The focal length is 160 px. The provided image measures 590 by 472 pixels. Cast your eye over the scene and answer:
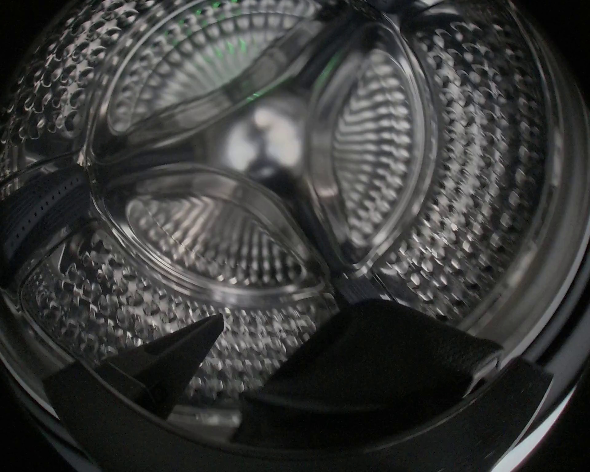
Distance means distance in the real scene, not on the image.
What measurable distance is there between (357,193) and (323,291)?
0.180 metres

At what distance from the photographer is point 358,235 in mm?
259

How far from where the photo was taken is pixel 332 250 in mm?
248

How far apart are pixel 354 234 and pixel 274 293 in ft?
0.566

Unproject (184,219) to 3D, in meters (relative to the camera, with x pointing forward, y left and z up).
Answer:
(0.192, 0.150, 0.022)

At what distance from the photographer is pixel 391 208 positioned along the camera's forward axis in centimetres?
24.5

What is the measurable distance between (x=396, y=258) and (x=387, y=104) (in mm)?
237

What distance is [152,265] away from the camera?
0.647 ft

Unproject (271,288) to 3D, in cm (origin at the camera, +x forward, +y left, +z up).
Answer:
(27.1, 4.0, -9.3)

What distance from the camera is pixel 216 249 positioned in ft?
0.750

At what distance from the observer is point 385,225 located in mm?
256

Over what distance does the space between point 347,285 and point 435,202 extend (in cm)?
19.2

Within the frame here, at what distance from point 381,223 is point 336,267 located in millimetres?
110

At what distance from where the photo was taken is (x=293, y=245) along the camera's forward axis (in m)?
0.229

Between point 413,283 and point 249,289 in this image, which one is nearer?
point 413,283

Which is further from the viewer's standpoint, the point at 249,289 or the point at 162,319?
the point at 249,289

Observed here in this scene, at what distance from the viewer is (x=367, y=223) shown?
0.836 ft

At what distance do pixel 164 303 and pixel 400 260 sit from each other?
0.372 meters

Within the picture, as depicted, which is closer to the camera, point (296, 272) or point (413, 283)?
point (413, 283)

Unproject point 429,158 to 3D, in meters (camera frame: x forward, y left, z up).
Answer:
(0.187, -0.211, 0.122)

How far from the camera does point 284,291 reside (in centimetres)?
27.5
